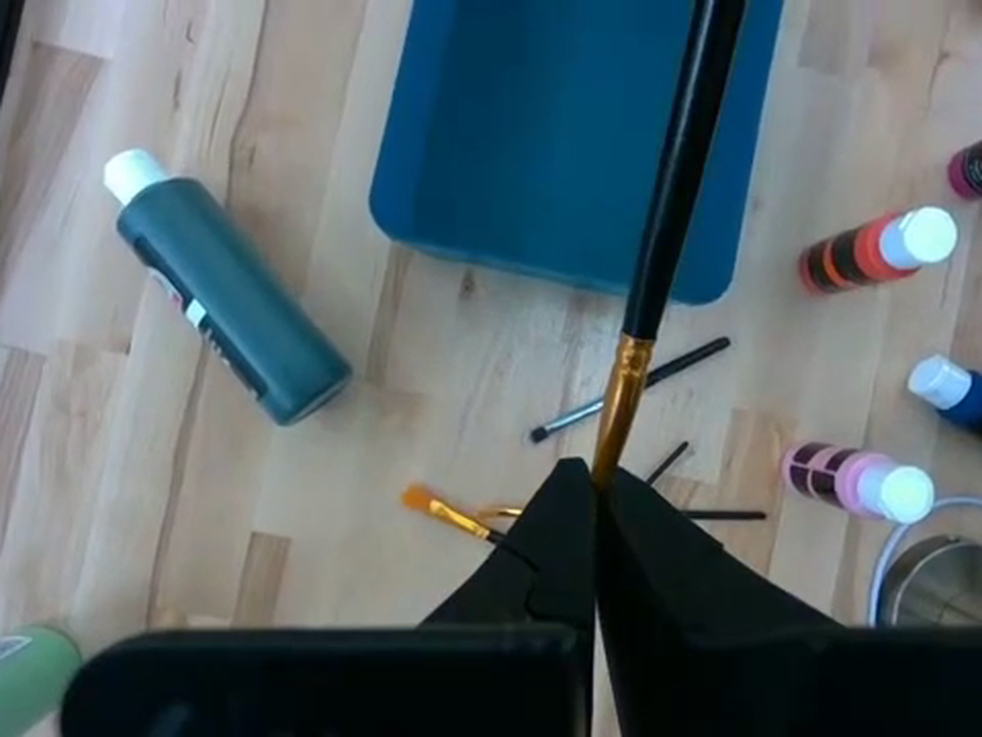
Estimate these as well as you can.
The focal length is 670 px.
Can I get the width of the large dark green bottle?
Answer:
48 mm
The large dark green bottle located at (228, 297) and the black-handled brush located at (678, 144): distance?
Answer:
311 mm
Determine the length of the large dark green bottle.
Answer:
171 mm
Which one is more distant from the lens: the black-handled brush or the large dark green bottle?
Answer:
the large dark green bottle
